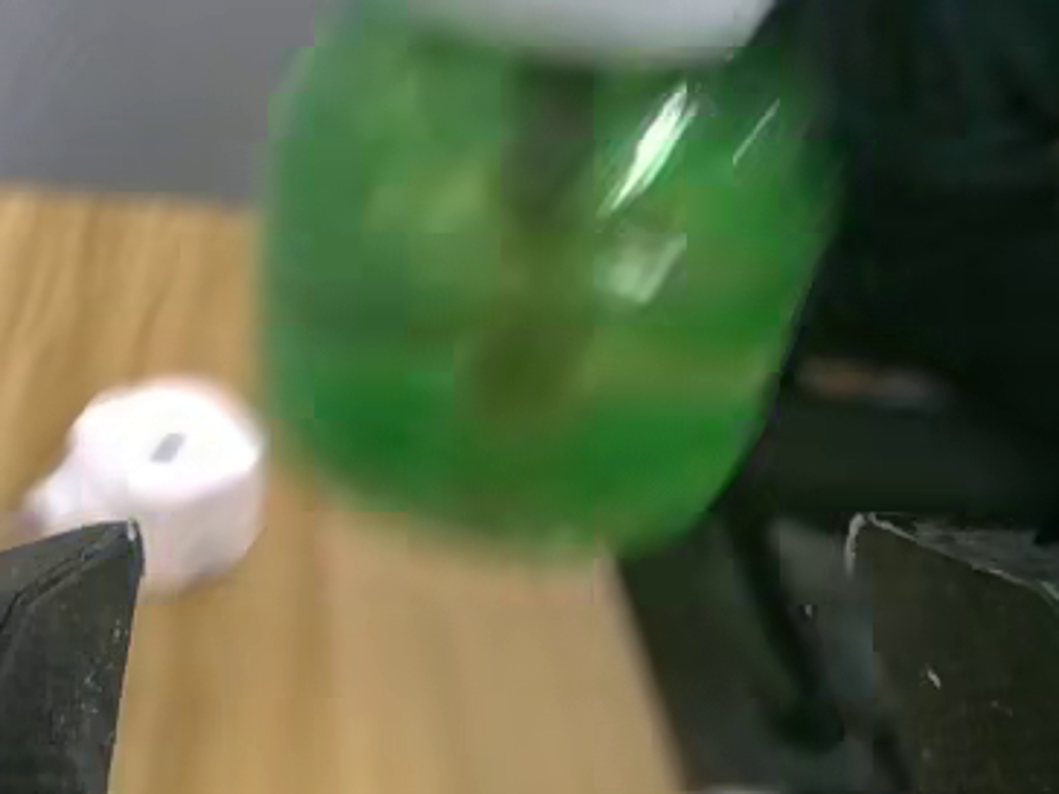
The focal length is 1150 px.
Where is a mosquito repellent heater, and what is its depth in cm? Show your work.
Pixel: (173, 475)
Opposite edges: (69, 433), (256, 522)
Apparent span = sqrt((256 - 69)^2 + (522 - 433)^2) = 207 px
Actual span ≈ 6.8 cm
Depth = focal length * actual span / apparent span = 1150 * 6.8 / 207 = 37.8 cm
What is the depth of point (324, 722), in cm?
35.0
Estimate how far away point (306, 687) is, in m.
0.36
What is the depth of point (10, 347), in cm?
47.5
